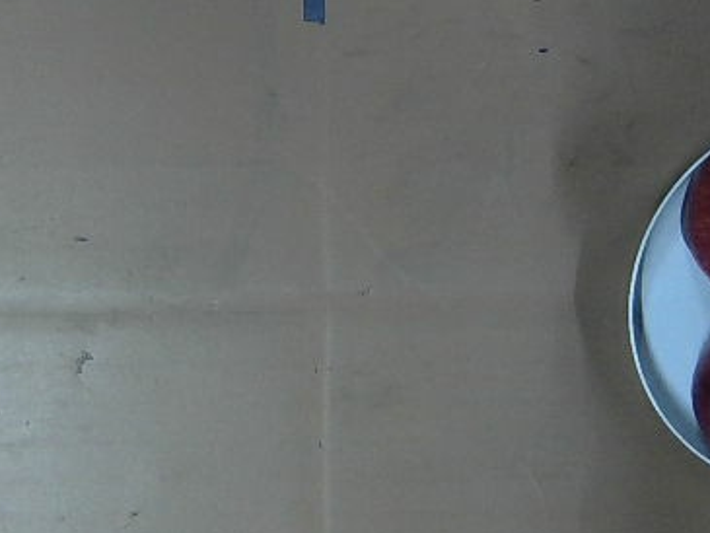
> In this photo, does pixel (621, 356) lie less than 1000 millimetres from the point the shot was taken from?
yes
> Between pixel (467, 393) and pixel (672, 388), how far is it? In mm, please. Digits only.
96
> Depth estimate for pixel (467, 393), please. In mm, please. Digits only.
455
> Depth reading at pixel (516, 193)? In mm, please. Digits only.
446
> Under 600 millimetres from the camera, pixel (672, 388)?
yes
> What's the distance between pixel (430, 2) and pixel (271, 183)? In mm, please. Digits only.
113
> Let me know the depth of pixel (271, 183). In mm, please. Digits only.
435
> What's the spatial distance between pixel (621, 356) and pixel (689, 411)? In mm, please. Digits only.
39
